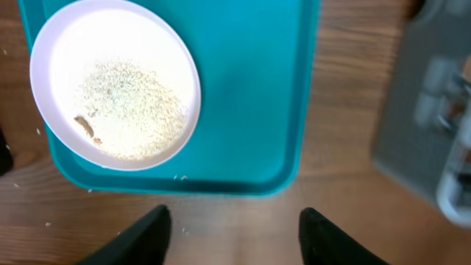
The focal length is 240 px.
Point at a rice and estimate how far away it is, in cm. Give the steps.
Location: (129, 109)
Edge pixels: (87, 69), (164, 149)
Size in the image = √((164 − 87)² + (149 − 69)²) = 111 px
Physical size ≈ 12.6 cm
Depth = focal length × physical size ÷ size in the image = 240 × 12.6 ÷ 111 = 27.2 cm
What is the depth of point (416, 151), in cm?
23.1
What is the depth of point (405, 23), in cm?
25.2
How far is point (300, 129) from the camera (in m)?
0.280
